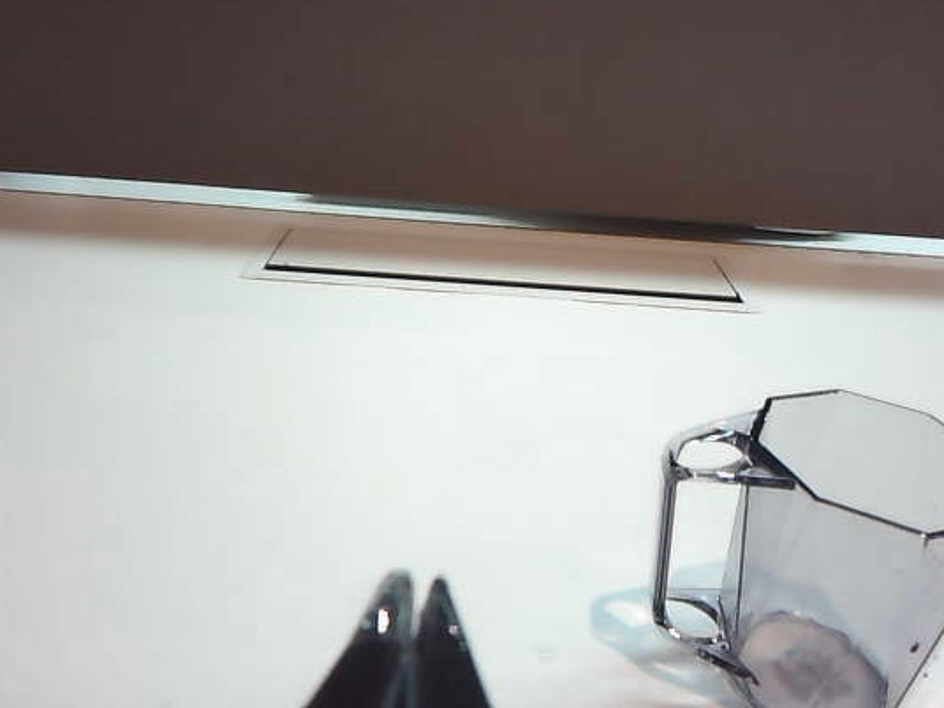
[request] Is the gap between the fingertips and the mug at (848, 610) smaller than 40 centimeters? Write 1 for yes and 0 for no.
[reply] 1
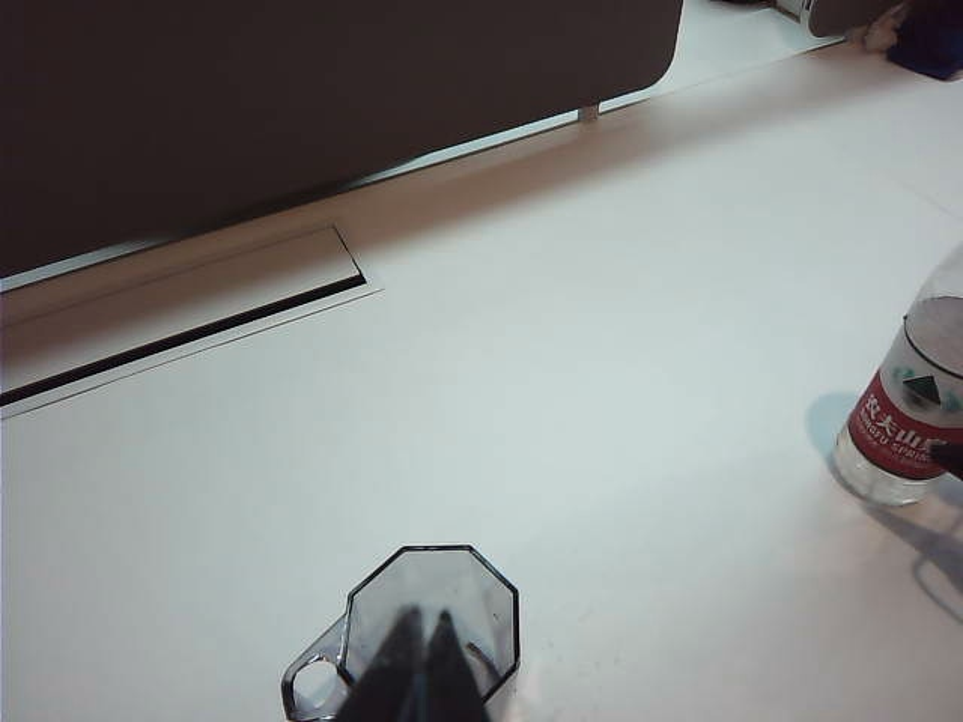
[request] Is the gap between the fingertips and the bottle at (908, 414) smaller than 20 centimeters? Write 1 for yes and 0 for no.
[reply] 0
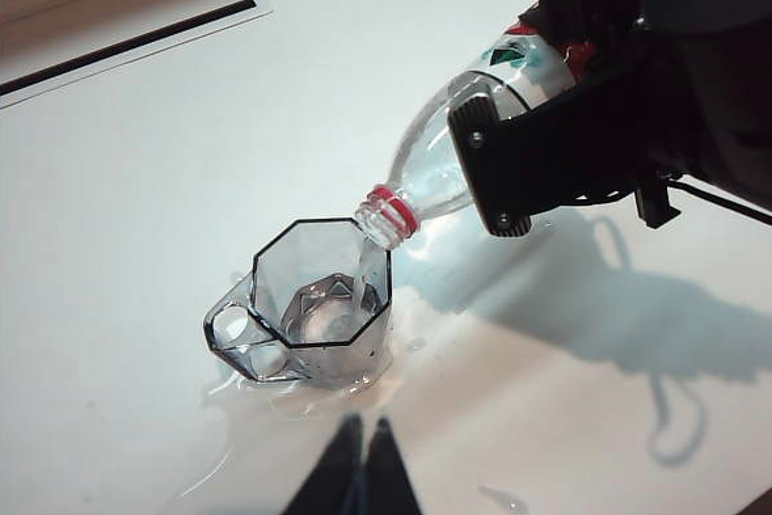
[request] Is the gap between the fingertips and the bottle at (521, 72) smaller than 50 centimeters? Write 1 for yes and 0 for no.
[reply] 1
